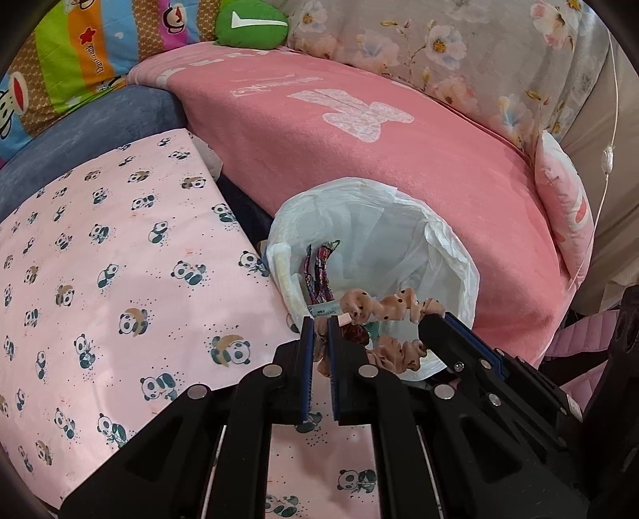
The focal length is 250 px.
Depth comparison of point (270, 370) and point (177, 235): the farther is point (177, 235).
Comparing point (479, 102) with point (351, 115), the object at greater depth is point (479, 102).
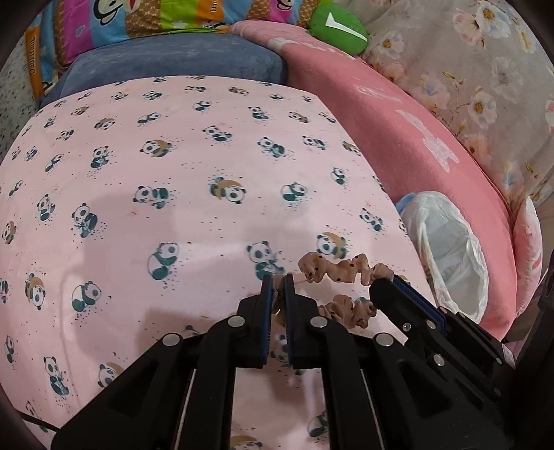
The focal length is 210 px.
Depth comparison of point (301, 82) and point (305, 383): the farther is point (301, 82).
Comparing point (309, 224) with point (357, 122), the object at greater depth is point (357, 122).
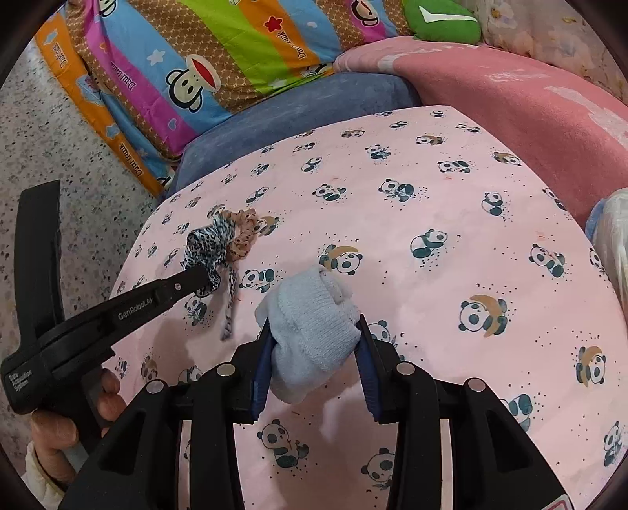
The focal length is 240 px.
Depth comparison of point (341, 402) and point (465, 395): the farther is point (341, 402).
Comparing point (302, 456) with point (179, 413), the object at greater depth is point (302, 456).
